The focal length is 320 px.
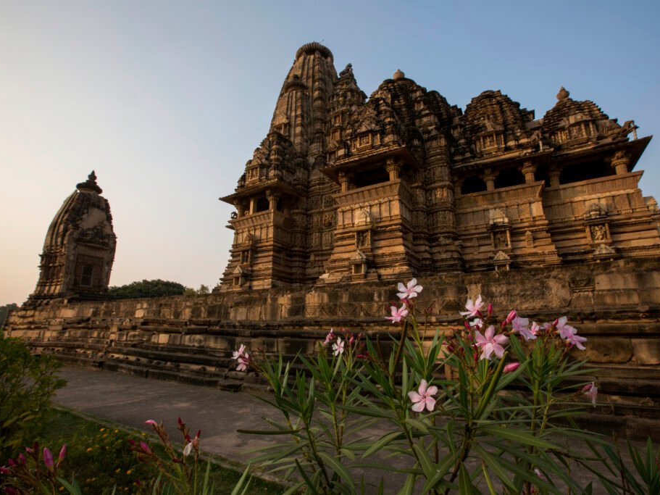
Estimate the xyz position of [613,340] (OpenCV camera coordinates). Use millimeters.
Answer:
(4209, 1371, 4725)

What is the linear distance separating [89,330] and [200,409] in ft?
39.1

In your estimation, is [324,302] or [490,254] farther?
[490,254]

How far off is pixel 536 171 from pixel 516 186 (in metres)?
2.20

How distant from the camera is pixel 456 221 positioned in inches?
611

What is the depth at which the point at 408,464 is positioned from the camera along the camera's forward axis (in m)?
3.05

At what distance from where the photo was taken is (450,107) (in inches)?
814

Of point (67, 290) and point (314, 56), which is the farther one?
point (314, 56)

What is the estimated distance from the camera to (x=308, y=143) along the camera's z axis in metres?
23.7

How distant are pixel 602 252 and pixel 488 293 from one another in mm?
9311

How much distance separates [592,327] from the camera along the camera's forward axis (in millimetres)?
4836

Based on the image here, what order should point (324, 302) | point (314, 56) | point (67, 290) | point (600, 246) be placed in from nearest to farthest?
point (324, 302) < point (600, 246) < point (67, 290) < point (314, 56)

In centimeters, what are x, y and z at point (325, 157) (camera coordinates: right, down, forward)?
(-28, -621, 2208)

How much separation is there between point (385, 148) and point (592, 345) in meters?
11.6

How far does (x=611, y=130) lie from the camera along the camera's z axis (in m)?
14.0

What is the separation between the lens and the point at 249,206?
2075cm

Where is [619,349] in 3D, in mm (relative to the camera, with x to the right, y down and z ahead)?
(4231, 1488, 4655)

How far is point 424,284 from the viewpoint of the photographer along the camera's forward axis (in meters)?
6.58

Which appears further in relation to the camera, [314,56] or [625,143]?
[314,56]

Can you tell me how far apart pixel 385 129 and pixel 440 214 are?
484 centimetres

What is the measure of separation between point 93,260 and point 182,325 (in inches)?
582

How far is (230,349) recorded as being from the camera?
26.8 feet

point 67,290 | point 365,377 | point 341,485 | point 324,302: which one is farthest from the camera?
point 67,290
